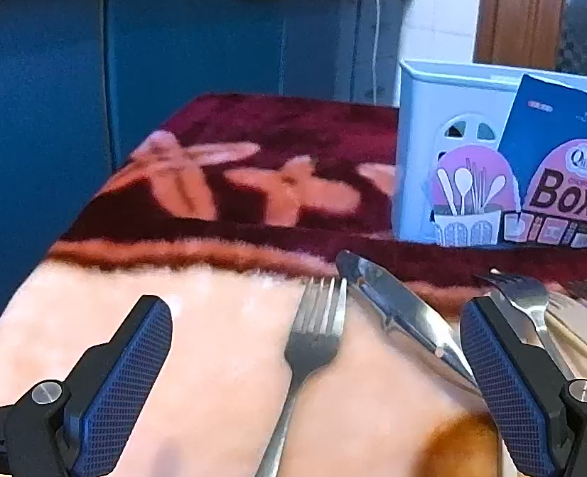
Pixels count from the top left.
[request] Give me the range from the camera to point (104, 357).
[reply] 8.5 centimetres
[request] Kindly provide the distance between point (104, 357) and point (412, 35).
[reply] 166.1 centimetres
[request] Work out how far point (527, 320) is from the camera's viewpoint.
[reply] 18.3 centimetres
